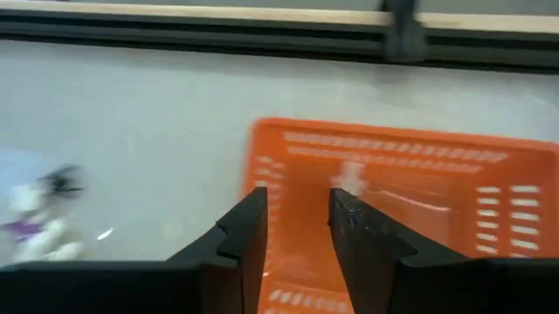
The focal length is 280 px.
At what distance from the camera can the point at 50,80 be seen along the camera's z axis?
0.249 m

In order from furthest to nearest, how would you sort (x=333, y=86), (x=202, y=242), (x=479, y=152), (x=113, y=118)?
1. (x=113, y=118)
2. (x=333, y=86)
3. (x=479, y=152)
4. (x=202, y=242)

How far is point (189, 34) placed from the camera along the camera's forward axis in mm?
225

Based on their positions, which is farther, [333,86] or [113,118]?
[113,118]

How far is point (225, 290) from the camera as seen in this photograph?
45mm

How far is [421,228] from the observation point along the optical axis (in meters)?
0.183

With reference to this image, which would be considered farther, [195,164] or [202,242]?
[195,164]

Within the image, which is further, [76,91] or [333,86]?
[76,91]

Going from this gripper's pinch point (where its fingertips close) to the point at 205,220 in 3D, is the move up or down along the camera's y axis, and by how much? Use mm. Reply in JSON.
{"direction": "down", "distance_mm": 29}

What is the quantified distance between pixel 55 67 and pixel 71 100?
3.8 centimetres

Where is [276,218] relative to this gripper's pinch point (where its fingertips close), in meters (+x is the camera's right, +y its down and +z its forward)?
(-0.012, 0.025, 0.085)

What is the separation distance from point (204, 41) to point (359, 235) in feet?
0.667

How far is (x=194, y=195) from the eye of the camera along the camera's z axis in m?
0.211

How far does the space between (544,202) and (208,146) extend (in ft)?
0.657

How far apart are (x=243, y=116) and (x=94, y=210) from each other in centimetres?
13.8

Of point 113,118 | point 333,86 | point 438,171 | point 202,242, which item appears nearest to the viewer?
point 202,242

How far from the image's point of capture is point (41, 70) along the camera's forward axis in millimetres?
252

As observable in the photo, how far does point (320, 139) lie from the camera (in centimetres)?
16.4

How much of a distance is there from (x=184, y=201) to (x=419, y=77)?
19.3 centimetres

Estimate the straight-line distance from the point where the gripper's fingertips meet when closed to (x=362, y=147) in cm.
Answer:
7.2

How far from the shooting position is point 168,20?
0.746 ft

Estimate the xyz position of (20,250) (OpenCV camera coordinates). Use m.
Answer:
(-0.206, 0.076, 0.225)

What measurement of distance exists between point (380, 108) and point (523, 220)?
103 mm

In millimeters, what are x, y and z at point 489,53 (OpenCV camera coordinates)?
(142, -68, 189)

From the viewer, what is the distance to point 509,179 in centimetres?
15.4

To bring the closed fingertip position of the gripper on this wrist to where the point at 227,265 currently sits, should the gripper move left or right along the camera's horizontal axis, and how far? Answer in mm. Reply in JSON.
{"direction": "left", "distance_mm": 20}

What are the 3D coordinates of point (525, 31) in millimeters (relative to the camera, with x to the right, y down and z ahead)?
(161, -80, 183)
